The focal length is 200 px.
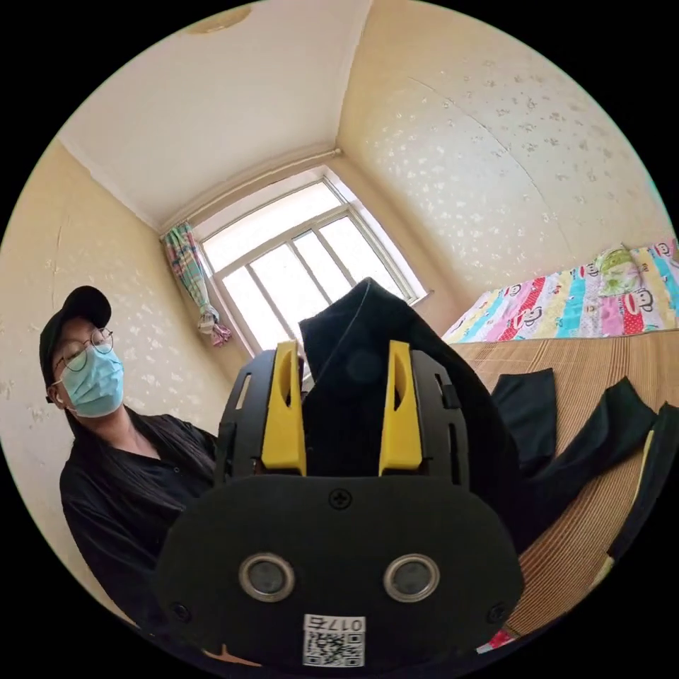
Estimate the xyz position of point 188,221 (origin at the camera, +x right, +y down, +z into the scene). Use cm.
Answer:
(-176.1, -144.4, 163.1)

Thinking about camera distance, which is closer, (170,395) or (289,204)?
(170,395)

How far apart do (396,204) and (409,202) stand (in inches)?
8.43

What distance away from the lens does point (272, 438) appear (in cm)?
6.5

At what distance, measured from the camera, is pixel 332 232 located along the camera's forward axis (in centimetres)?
212.6

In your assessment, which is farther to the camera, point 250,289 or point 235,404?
point 250,289

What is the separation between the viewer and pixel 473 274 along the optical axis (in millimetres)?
1569

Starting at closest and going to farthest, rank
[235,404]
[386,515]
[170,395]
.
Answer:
[386,515]
[235,404]
[170,395]

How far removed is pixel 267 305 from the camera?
1.989m

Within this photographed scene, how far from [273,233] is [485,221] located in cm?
218.3

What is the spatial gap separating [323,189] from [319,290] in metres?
1.493

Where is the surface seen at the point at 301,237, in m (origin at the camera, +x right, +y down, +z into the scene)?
(-0.444, -1.260, 2.081)

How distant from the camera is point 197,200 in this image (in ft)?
5.227

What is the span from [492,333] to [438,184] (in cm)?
138.3

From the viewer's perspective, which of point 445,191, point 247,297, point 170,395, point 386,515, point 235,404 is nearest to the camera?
point 386,515

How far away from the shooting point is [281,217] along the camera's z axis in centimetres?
207.9

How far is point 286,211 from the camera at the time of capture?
2090 mm

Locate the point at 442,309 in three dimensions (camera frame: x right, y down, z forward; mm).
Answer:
(1099, -393, 1946)

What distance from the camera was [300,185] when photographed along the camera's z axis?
6.890 ft

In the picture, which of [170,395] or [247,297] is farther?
[247,297]

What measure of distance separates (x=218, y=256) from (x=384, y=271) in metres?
1.979

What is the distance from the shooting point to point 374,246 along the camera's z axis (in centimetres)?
213.2

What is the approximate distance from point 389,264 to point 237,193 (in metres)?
1.998
